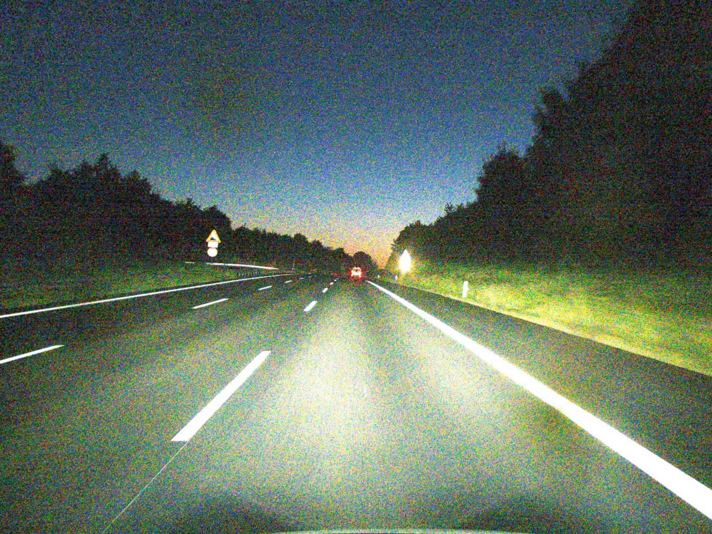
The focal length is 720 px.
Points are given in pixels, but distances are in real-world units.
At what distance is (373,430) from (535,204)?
34187 mm

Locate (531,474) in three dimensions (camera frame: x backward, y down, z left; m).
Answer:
(-5.32, 1.47, -1.31)

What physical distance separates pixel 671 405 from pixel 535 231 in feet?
96.6

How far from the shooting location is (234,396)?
842cm

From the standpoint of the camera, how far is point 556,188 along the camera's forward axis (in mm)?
33906

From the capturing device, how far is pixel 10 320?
59.4 feet

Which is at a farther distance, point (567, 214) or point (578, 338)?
point (567, 214)

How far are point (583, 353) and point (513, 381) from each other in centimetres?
377

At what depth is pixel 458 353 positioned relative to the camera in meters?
12.8

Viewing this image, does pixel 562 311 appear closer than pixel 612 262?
Yes

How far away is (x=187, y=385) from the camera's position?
9.08m

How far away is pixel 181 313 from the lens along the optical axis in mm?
21608

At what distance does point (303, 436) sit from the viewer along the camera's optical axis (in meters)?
6.45

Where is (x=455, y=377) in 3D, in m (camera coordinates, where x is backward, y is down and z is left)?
(-10.08, 1.48, -1.40)

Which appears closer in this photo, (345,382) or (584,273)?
(345,382)

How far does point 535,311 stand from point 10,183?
64.3m

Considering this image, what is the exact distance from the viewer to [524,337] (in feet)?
52.4

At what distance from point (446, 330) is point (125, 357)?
8.07 meters

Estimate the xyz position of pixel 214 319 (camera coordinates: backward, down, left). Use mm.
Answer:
(-19565, 1353, 3835)

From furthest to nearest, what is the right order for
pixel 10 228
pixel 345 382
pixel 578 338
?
pixel 10 228 → pixel 578 338 → pixel 345 382

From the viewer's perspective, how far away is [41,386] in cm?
883

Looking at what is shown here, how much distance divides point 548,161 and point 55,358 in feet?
102

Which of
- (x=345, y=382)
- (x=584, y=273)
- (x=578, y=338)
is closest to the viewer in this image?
(x=345, y=382)
